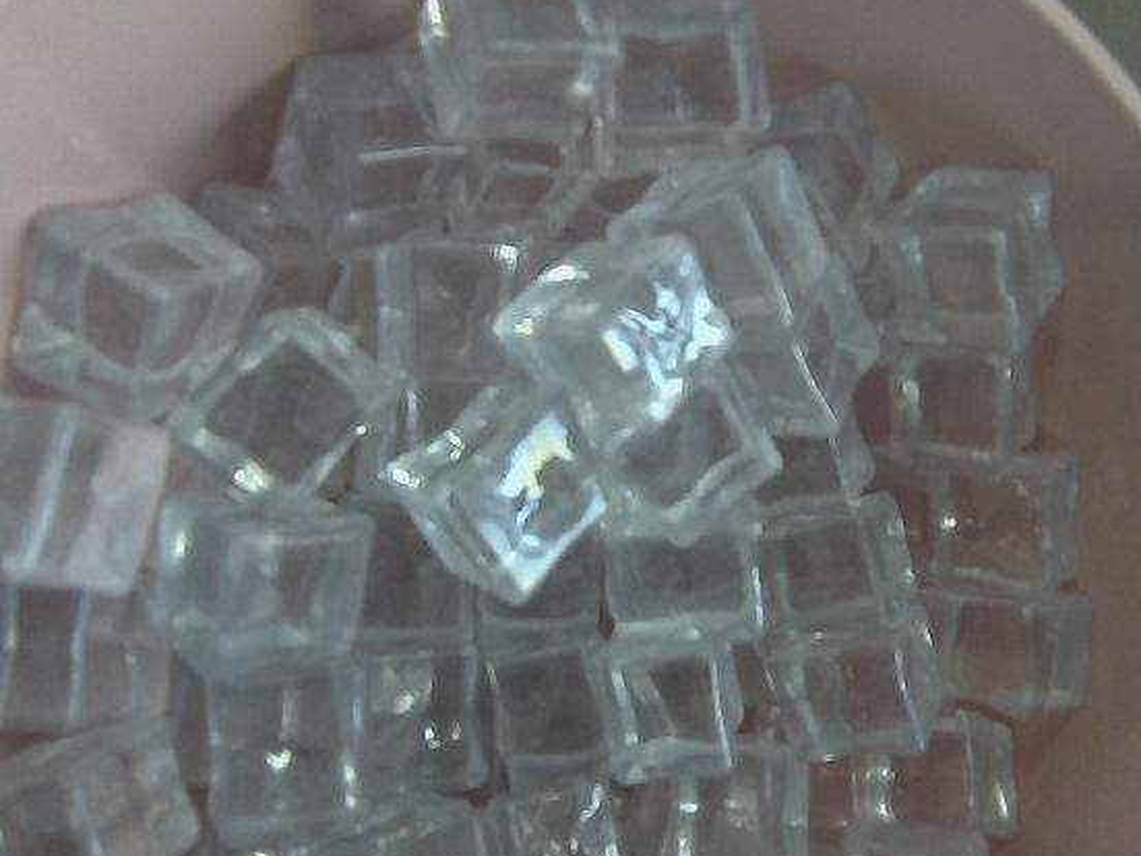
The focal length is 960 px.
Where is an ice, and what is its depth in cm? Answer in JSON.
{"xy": [85, 474], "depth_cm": 12.0}
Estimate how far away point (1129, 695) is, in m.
0.161
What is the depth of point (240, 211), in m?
0.138
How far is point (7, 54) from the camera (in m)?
0.094
